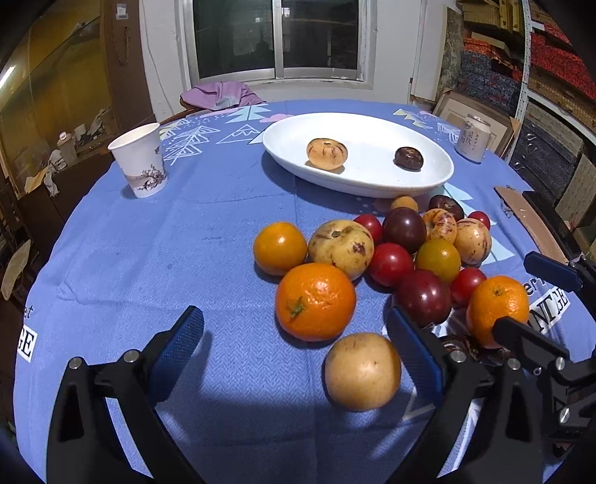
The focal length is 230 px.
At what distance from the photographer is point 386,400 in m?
0.088

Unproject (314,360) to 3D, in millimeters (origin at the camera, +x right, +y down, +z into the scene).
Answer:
(12, 69, 124)

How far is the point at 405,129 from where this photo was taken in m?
0.320

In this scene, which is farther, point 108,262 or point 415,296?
point 108,262

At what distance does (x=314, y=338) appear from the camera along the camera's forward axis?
0.381 feet

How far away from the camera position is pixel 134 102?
0.823 m

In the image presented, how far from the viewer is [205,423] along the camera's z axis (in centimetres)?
9.3

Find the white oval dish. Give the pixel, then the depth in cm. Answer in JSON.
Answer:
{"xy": [373, 182], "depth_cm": 18.5}

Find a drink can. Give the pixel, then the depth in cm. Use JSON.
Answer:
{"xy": [473, 139], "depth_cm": 30.2}

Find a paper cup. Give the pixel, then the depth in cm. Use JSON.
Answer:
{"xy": [140, 164], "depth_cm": 21.9}

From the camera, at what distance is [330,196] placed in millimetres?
235

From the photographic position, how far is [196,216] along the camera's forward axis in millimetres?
216

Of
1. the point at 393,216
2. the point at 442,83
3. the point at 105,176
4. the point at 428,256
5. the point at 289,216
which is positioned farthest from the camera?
the point at 442,83

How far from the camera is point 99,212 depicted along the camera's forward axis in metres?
0.227

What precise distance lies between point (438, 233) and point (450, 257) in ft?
0.103

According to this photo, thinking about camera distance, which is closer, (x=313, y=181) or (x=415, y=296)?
(x=415, y=296)

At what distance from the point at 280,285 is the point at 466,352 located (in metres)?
0.122

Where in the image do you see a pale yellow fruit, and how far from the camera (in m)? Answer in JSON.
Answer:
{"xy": [362, 371], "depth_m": 0.094}

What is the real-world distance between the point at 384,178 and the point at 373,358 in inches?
8.35

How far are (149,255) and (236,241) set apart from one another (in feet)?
0.280

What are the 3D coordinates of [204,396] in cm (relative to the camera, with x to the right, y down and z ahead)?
(-5.3, 8.9, 10.6)
